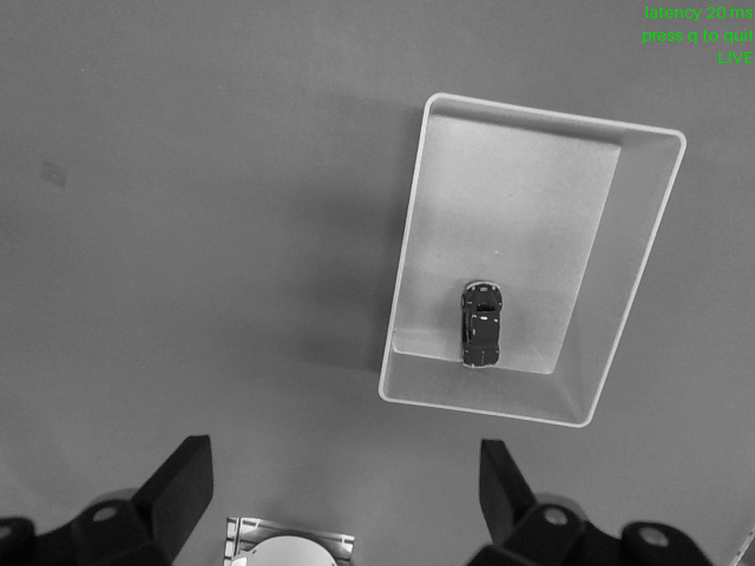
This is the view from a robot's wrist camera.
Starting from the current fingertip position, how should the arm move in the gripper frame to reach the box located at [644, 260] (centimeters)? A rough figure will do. Move the gripper 26 cm to the right, 5 cm up and 27 cm forward.
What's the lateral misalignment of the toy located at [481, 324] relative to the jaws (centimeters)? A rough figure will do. Approximately 13 cm to the right.
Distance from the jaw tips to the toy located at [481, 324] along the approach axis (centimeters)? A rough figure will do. Roughly 37 cm.
